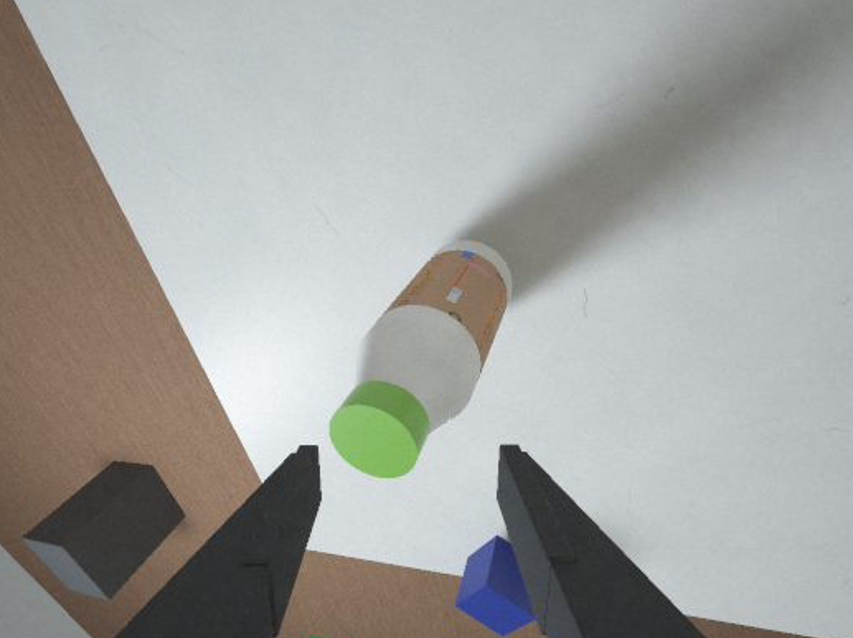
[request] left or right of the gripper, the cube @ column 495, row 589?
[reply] The cube @ column 495, row 589 lies to the gripper's right.
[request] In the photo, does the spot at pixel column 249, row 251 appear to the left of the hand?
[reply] yes
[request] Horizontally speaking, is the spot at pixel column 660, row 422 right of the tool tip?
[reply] yes
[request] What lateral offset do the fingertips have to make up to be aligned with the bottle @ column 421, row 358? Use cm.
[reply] The off-center distance of the bottle @ column 421, row 358 from the gripper centerline is 0.4 cm to the right.
